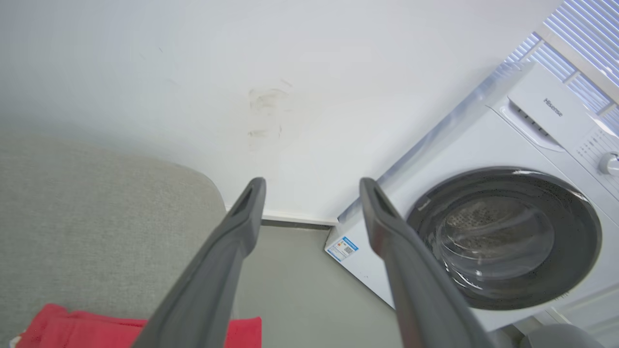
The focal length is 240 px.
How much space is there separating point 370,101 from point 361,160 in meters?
0.220

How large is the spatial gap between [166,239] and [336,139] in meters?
0.504

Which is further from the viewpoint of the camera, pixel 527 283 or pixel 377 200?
pixel 527 283

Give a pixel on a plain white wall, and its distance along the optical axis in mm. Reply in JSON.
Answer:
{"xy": [145, 73], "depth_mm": 417}

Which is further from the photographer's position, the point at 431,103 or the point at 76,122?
the point at 431,103

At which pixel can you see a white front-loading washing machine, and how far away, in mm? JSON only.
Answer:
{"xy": [503, 236], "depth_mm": 674}

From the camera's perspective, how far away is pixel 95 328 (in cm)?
18.9

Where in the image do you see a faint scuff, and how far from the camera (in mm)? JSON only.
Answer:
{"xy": [263, 111], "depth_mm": 547}

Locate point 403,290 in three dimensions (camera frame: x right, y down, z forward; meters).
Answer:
(0.027, 0.034, 0.067)

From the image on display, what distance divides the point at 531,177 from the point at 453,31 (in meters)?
0.401

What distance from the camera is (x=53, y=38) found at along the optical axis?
340mm

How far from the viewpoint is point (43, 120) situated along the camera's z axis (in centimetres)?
41.0

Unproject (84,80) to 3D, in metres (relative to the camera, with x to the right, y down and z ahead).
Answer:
(-0.386, -0.156, 0.393)

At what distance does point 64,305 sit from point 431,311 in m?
0.288

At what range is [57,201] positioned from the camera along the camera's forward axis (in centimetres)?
24.0

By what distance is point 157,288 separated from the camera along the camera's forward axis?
0.248 metres

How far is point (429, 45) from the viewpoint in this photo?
0.569 metres

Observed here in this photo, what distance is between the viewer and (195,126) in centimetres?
51.8

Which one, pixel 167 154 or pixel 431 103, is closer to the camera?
pixel 167 154

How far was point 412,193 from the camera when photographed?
73.1cm

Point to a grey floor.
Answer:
(290, 294)
